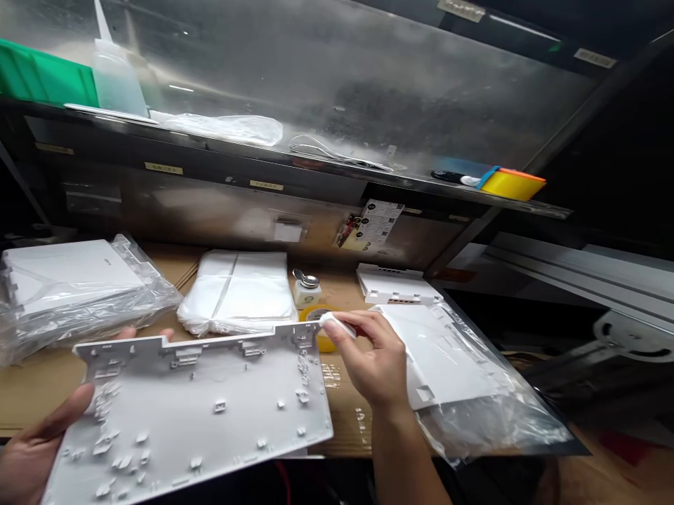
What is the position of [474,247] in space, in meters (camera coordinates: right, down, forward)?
(0.522, -0.026, 0.901)

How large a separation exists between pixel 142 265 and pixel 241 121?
15.26 inches

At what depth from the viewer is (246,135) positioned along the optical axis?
346mm

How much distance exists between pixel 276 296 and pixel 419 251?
0.503 metres

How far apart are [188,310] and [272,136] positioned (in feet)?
1.408

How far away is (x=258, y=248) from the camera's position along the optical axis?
2.068ft

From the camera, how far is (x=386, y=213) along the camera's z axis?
1.939 feet

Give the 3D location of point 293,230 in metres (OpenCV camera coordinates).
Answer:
(-0.121, -0.077, 0.588)

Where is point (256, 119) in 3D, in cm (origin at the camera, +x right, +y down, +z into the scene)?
(-13.3, -28.7, 34.9)

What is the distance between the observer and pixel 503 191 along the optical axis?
18.10 inches

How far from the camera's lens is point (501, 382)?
0.408 m

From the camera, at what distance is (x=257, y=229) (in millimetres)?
632

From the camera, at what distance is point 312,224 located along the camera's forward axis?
61.2cm

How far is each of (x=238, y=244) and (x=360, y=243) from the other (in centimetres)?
35.8

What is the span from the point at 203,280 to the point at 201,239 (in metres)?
0.226

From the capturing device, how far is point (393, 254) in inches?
28.42

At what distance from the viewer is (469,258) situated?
92.2 cm

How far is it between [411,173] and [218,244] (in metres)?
0.567
